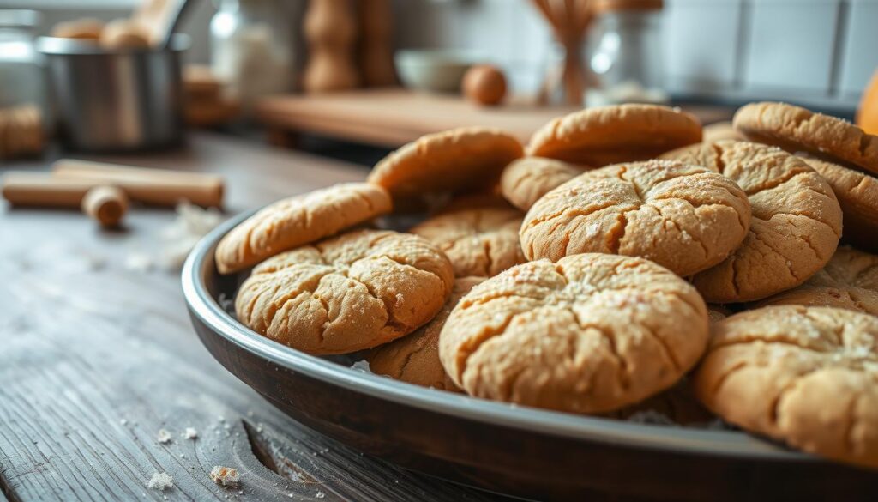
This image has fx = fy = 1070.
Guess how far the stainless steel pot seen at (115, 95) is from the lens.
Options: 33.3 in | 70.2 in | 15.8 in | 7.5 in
33.3 in
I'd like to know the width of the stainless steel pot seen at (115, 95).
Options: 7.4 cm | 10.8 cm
10.8 cm
